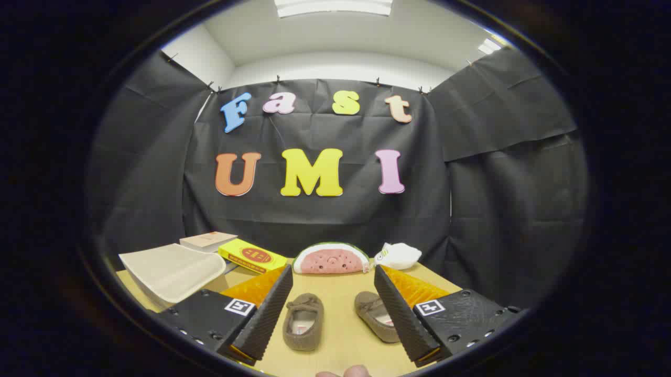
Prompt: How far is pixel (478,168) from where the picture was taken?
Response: approx. 722 millimeters

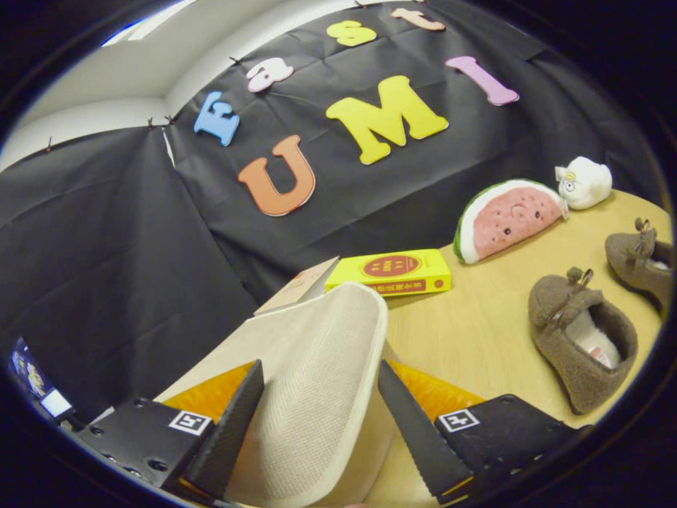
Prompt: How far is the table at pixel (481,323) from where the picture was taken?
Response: approx. 285 millimeters

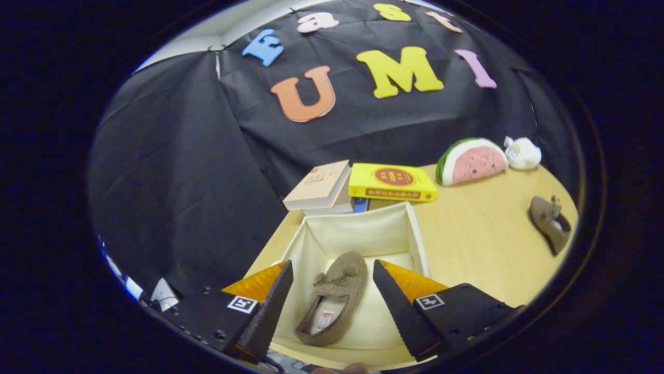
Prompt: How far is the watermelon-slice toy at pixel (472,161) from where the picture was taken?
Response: approx. 407 millimeters

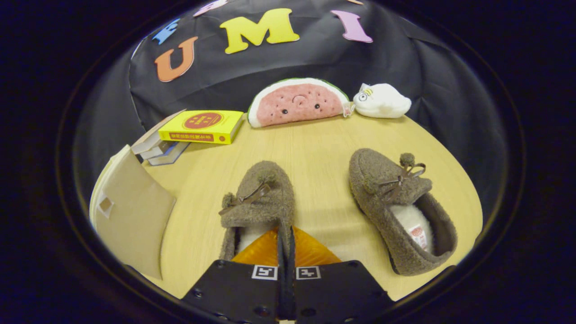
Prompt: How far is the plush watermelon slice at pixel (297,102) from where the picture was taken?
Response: approx. 363 millimeters

